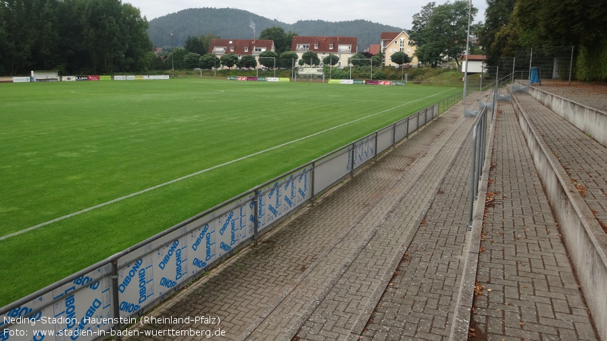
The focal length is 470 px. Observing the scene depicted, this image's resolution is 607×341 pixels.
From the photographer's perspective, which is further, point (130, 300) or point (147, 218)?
point (147, 218)

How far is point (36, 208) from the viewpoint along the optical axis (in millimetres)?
11414

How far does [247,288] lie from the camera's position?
7.75m

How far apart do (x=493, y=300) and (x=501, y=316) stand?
1.37 ft

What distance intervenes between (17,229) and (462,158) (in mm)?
14957

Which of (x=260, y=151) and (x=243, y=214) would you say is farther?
(x=260, y=151)

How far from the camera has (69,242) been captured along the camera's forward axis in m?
9.41

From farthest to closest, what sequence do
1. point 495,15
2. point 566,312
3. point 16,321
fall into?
point 495,15
point 566,312
point 16,321

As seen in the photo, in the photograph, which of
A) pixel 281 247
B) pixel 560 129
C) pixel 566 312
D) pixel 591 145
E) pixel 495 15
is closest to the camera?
pixel 566 312

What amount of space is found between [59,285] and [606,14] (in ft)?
102

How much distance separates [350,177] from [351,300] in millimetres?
8589

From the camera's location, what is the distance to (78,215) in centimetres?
1096

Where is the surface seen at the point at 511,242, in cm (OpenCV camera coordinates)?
(376, 131, 855)

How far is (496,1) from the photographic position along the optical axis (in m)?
78.9

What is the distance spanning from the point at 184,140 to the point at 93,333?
15.6m

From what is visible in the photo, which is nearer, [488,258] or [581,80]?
[488,258]

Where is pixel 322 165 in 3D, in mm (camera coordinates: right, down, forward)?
(508, -129, 12922)

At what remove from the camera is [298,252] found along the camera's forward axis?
368 inches

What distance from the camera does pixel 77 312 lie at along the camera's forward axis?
18.6ft

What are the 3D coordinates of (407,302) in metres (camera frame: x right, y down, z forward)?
(1.47, 1.86, 6.68)

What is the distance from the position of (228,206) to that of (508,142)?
14.9 metres

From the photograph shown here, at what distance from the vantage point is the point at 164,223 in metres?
10.5

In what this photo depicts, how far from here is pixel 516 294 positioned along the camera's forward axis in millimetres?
6668
